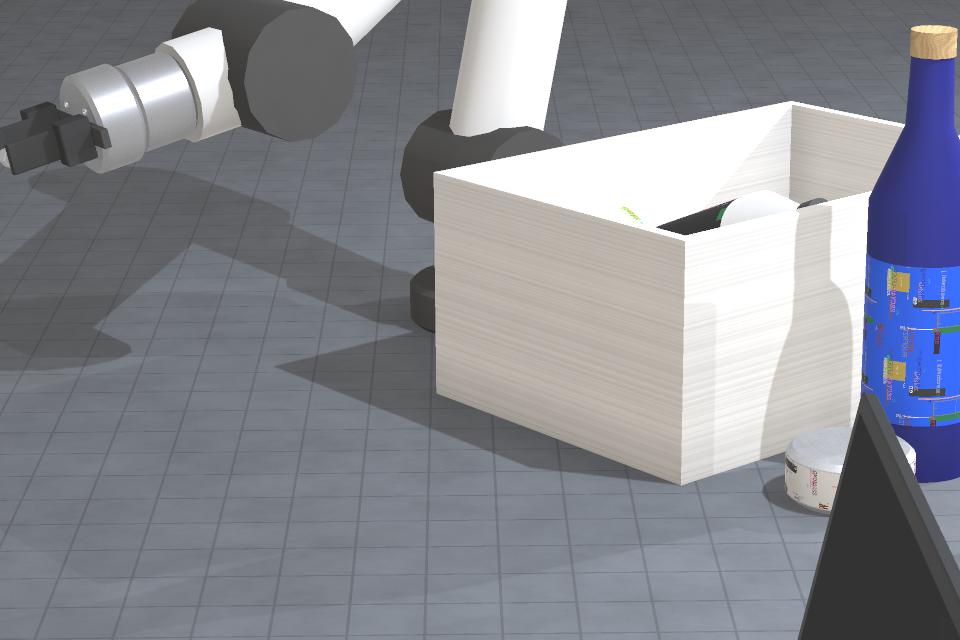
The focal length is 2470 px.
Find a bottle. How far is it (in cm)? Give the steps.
Location: (919, 267)
Edges: (910, 40), (910, 445)
Apparent size = 445 - 40 = 405 px
True size ≈ 27.0 cm
Depth = focal length * true size / apparent size = 2470 * 27.0 / 405 = 164.7 cm
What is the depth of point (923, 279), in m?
1.622
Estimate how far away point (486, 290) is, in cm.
178.1
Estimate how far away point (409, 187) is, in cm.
201.1
